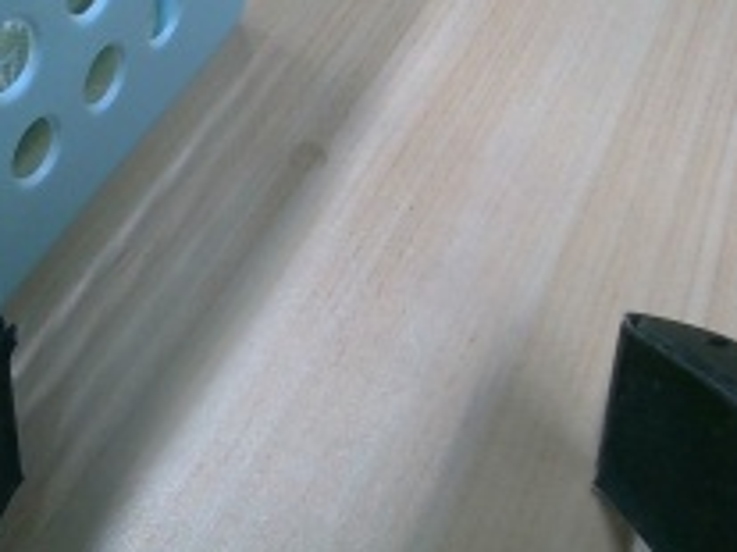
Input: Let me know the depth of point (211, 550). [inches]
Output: Maybe 3.7 inches.
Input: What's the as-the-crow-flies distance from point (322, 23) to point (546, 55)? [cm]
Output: About 4.1 centimeters, straight-line.
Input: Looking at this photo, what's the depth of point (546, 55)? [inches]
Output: Around 5.9 inches.
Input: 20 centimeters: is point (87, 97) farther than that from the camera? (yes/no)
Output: no
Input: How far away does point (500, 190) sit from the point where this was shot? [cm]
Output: About 13.2 centimeters from the camera.
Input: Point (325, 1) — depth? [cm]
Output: It's 14.9 centimeters away.
